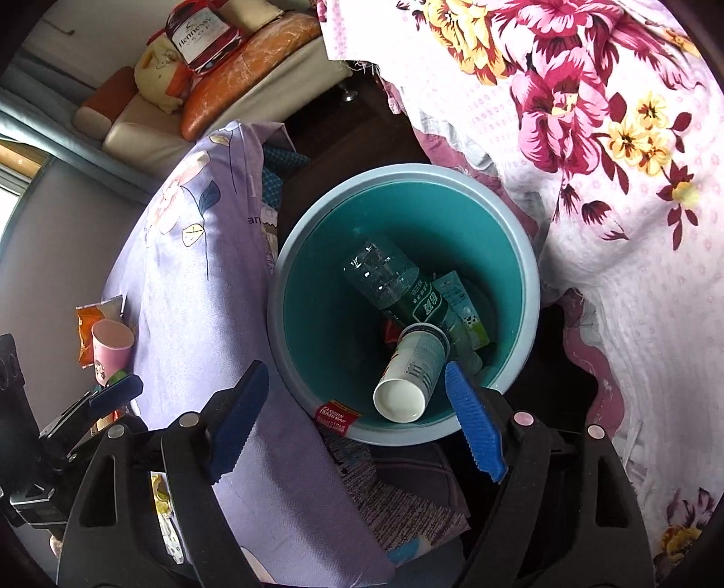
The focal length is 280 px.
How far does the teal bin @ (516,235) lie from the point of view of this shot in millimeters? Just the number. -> 174
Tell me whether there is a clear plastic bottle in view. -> Yes, a clear plastic bottle with a green label is in view.
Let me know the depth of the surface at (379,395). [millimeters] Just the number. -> 210
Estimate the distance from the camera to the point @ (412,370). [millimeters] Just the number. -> 210
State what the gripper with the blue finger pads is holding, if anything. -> The gripper's jaws are open and it isn't holding anything.
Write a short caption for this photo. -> Trash bin between floral fabrics
